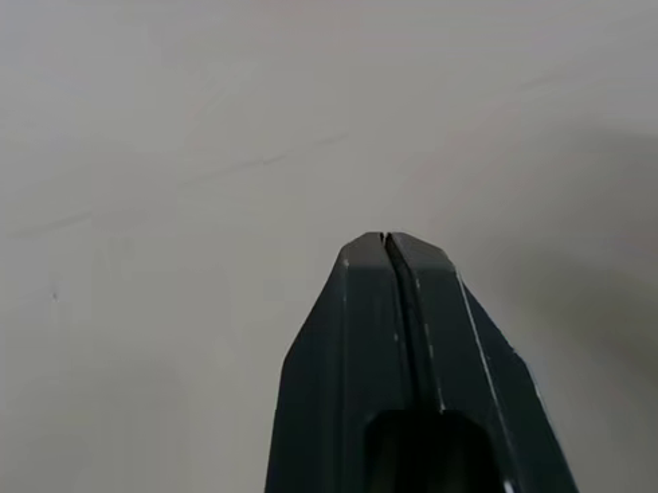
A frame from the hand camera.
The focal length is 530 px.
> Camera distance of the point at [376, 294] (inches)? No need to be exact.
3 in
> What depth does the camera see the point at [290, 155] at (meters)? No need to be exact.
0.20 m
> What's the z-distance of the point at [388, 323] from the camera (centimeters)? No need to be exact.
7 cm
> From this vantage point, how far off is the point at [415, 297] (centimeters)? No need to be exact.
7 cm
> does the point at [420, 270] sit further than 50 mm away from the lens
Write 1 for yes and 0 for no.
1
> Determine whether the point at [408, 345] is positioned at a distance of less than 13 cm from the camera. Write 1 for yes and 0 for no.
1
